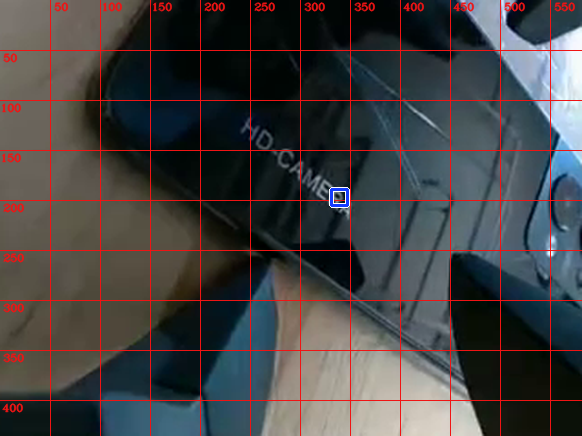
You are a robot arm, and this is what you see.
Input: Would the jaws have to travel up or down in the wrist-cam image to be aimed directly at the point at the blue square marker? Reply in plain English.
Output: That's a move up.
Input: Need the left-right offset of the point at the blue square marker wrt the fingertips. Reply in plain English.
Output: Roughly 6 millimetres left for the point at the blue square marker.
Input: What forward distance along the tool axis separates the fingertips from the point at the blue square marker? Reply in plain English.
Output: 9 millimetres.
